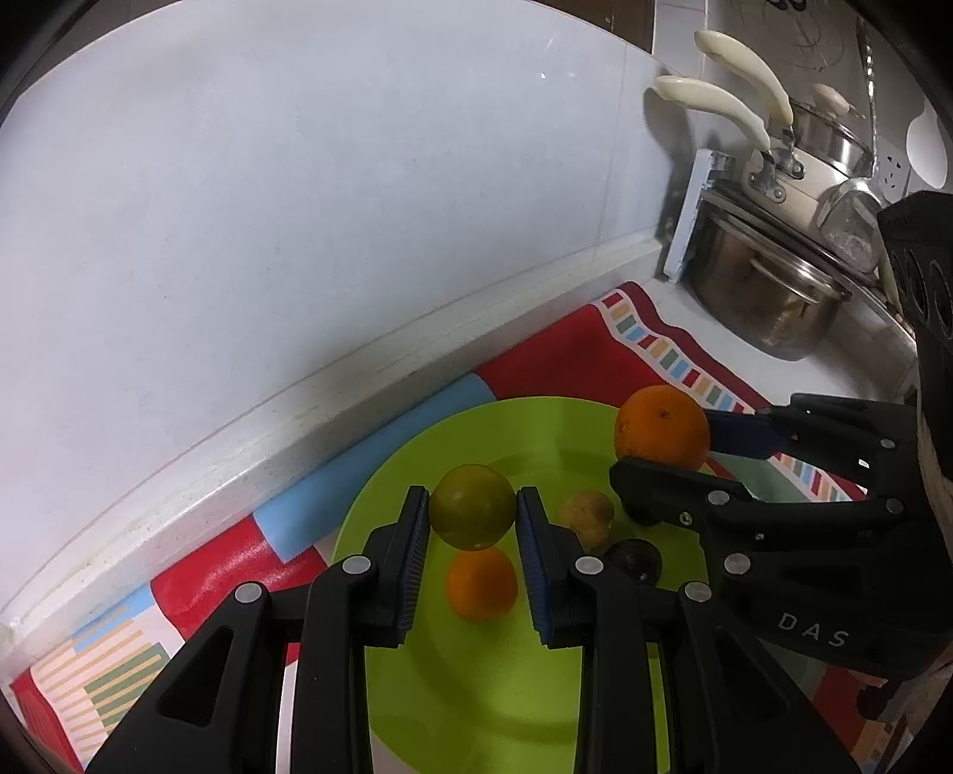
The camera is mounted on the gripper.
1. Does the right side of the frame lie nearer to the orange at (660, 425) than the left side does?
Yes
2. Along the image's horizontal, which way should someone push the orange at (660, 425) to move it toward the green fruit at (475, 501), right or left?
Left
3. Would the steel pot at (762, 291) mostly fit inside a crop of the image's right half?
Yes
